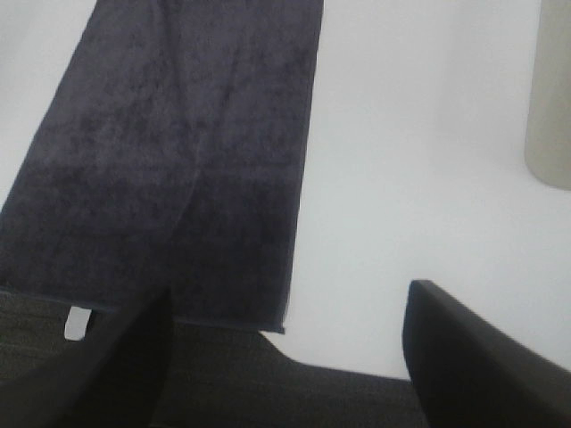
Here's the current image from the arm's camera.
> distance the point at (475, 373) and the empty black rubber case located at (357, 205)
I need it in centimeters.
empty black rubber case not visible
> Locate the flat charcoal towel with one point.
(179, 160)
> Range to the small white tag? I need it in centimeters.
40
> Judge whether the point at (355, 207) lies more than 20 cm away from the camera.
yes
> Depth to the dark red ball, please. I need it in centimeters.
no dark red ball visible
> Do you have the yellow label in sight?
no
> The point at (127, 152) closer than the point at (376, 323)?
no
